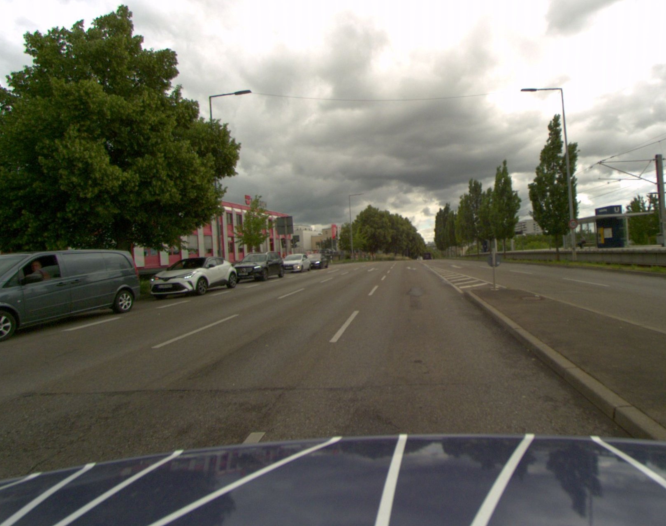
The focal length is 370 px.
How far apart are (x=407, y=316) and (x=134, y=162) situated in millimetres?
12863

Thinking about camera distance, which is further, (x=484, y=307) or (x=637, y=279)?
(x=637, y=279)

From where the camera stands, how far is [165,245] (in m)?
20.4

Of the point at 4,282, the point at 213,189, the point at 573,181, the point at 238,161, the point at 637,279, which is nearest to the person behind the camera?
the point at 4,282

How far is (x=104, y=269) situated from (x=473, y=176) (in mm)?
43564

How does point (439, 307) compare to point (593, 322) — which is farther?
point (439, 307)

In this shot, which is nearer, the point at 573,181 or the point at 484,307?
the point at 484,307

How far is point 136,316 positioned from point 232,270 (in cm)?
657

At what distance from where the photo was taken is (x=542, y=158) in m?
24.0

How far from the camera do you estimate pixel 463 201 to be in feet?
164

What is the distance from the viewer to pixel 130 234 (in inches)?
747

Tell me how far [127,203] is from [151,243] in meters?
4.25

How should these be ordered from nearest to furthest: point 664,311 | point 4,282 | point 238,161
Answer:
point 664,311, point 4,282, point 238,161

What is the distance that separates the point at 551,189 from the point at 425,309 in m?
19.3

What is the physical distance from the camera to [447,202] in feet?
237

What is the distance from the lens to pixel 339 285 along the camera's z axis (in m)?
17.4

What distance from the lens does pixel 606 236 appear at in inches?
1105

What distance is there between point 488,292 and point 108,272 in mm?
10780

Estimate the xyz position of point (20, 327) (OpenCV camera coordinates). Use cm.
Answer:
(-626, 130, 928)

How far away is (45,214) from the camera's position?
50.6 ft

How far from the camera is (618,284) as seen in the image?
1180 centimetres

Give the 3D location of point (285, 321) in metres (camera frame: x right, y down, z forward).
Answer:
(-0.97, 1.37, 9.23)

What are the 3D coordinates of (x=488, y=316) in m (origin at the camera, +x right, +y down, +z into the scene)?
(3.35, 1.14, 7.49)
